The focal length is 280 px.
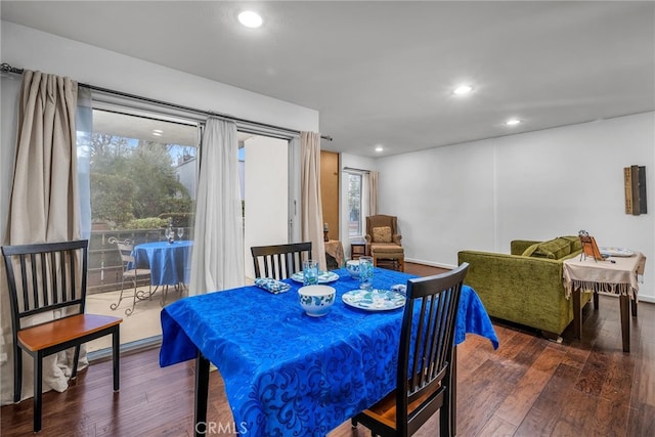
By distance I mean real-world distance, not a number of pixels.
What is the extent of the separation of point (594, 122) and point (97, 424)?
622cm

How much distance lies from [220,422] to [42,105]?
94.9 inches

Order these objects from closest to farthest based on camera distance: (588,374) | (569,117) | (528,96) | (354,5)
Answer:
1. (354,5)
2. (588,374)
3. (528,96)
4. (569,117)

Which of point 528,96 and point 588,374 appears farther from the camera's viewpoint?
point 528,96

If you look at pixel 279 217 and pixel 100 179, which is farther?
pixel 279 217

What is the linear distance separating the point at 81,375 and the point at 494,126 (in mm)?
5587

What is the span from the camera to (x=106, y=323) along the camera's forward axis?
185cm

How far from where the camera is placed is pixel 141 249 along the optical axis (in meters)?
2.59

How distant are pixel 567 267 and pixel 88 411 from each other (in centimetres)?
380

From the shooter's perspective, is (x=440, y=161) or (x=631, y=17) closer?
(x=631, y=17)

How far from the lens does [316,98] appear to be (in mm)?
3262

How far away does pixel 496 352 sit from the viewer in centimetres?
244

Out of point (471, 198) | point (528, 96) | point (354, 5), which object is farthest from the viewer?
point (471, 198)

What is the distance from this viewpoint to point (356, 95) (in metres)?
3.19

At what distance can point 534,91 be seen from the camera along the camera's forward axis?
9.93 feet

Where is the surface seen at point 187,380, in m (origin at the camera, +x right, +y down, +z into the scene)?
(-1.02, 1.19, 2.04)

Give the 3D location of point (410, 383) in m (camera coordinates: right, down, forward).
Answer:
(0.32, 0.63, 1.07)

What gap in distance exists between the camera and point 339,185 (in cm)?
605

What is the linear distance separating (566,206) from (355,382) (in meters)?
4.87

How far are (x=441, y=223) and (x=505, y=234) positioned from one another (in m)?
1.18

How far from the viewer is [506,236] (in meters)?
4.86

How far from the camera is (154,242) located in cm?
264

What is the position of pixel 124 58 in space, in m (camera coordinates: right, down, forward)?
(-1.70, -1.34, 2.33)
